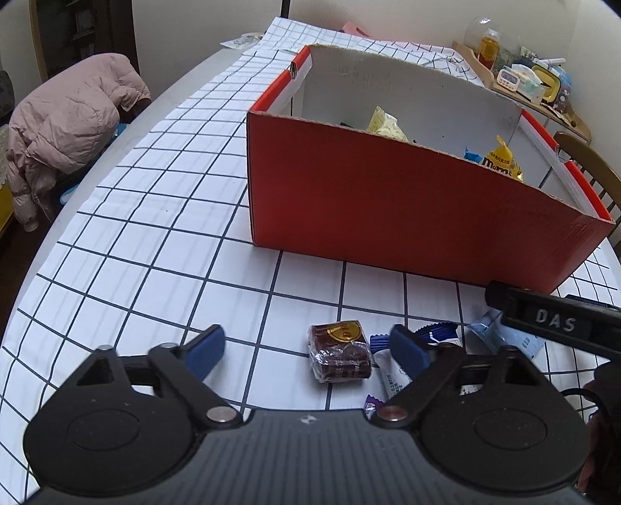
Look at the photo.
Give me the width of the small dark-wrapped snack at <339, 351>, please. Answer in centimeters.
3.2 centimeters
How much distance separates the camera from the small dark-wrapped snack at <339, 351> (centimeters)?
14.5 centimeters
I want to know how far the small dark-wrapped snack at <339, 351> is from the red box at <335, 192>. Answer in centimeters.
8.7 centimeters
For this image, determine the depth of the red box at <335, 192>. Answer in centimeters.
16.0 centimeters
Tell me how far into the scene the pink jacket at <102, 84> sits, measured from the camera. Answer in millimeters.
631 millimeters
